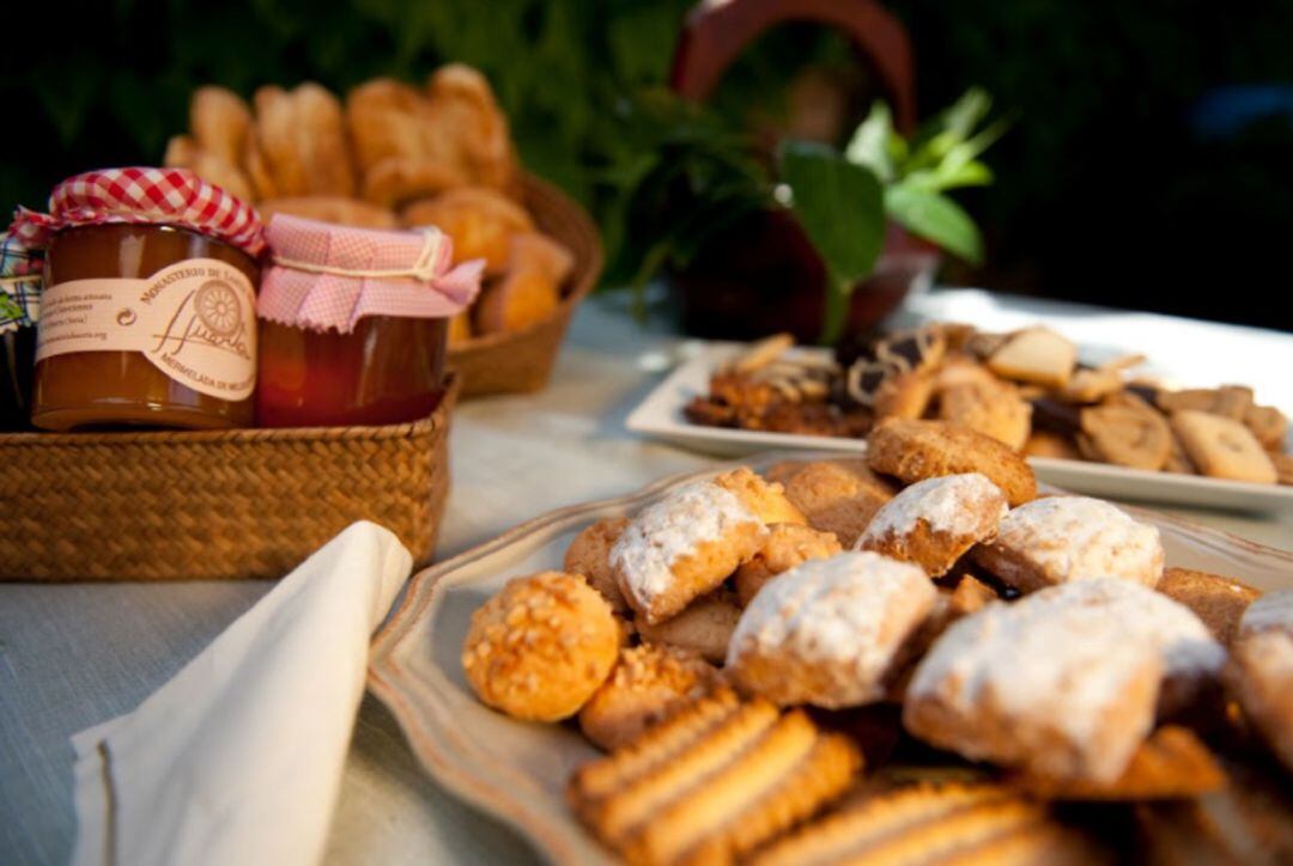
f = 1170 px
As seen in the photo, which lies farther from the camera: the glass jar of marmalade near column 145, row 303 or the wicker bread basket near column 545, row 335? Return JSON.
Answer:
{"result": "wicker bread basket"}
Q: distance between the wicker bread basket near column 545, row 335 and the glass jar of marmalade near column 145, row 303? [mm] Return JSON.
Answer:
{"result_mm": 287}
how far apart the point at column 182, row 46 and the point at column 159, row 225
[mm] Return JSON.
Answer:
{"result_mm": 632}
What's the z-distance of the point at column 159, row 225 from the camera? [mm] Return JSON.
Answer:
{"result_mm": 431}
